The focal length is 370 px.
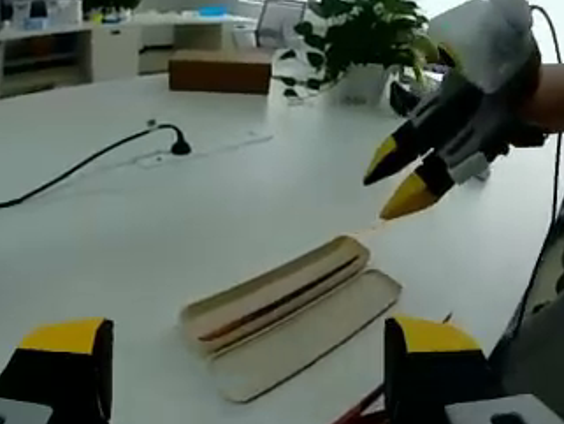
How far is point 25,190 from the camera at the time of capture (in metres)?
0.496

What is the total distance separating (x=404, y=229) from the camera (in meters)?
0.540

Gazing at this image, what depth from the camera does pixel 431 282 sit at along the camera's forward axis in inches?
17.46

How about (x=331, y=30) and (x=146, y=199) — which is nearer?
(x=146, y=199)

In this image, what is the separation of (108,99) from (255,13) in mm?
3677

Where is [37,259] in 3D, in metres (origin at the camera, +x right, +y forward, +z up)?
(-0.297, 0.387, -0.070)

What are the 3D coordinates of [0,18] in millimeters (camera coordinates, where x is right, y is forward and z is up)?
(-3755, 3397, 2405)

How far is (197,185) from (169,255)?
176 millimetres

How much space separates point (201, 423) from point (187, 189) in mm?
376

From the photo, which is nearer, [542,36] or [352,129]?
[352,129]

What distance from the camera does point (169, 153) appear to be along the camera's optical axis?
2.184ft

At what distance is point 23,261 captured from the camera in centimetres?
37.7

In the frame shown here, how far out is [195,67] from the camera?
972 millimetres

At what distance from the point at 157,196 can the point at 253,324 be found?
275 mm

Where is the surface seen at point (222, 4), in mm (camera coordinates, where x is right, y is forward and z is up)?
(-785, 4363, 2734)

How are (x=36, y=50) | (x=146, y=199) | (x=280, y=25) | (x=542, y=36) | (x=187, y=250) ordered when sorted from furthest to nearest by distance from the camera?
(x=36, y=50), (x=280, y=25), (x=542, y=36), (x=146, y=199), (x=187, y=250)

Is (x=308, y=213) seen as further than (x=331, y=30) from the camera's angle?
No

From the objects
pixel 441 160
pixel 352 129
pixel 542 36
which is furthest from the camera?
pixel 542 36

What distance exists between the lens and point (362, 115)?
3.220ft

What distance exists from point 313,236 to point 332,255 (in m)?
0.056

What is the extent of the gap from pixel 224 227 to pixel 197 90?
0.648m

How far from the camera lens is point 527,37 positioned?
7.65 inches

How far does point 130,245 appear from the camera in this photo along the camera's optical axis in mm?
441
